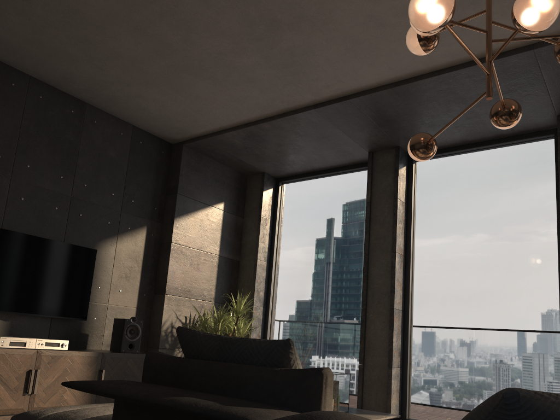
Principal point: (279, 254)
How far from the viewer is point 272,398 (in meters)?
1.36

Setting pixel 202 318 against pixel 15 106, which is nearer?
pixel 15 106

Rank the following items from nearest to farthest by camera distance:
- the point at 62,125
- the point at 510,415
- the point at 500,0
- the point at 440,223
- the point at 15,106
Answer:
1. the point at 510,415
2. the point at 500,0
3. the point at 15,106
4. the point at 62,125
5. the point at 440,223

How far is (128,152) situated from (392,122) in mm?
2884

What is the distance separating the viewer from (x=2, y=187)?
14.1 ft

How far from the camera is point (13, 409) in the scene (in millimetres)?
3790

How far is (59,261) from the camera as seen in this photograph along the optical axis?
4.60 m

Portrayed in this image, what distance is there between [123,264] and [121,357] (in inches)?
43.9

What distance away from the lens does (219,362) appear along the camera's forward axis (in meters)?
1.55

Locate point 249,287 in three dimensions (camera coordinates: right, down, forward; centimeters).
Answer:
(-40, 43, 631)

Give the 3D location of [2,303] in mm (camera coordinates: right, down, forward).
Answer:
(-2400, 423, 4177)

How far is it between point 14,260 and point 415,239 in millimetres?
4007

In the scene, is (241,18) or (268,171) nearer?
(241,18)

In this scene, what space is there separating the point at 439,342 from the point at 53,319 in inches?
151

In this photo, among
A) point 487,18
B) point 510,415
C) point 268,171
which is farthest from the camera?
point 268,171

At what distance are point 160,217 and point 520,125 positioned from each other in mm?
3971

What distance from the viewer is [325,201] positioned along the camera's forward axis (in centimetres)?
619

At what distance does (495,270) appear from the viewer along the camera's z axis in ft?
15.7

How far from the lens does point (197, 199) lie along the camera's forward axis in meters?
5.93

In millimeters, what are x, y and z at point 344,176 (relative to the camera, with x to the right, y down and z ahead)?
(809, -981, 6083)

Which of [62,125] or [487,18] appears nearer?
[487,18]

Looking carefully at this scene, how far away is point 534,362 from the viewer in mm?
4434

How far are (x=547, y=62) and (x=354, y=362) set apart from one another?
11.4ft
